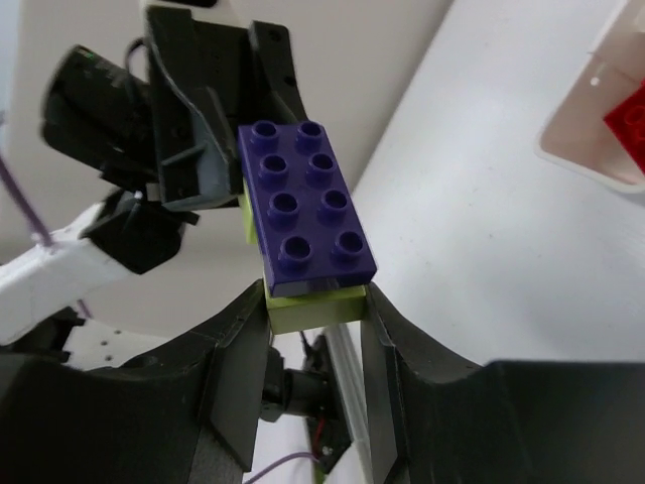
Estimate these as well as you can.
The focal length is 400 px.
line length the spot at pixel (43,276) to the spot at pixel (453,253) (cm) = 39.0
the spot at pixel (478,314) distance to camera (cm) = 36.5
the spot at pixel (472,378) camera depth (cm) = 3.8
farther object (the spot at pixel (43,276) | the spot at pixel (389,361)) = spot at pixel (43,276)
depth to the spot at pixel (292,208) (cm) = 12.2
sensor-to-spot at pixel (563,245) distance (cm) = 30.6
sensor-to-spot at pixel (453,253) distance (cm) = 42.4
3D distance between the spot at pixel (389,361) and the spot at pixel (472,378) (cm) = 4.0
